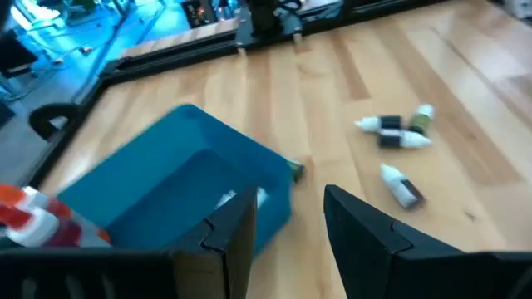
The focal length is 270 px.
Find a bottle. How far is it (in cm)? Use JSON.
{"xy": [409, 196], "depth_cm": 22.8}
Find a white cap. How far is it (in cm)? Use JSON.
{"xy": [414, 140], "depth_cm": 27.0}
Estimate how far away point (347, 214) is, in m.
0.081
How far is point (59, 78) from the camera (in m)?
3.090
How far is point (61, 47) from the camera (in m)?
3.689
